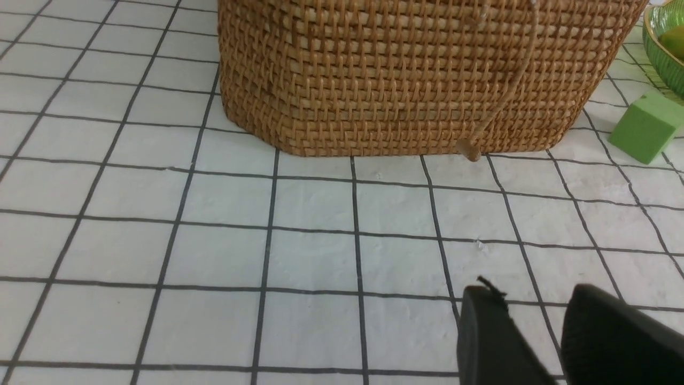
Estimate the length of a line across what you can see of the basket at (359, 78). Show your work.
True size ≈ 24.6 cm
Edge pixels: (220, 80), (600, 80)
Apparent size = 600 - 220 = 380 px
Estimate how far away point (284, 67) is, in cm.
26.8
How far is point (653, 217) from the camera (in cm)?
31.9
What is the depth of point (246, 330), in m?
0.224
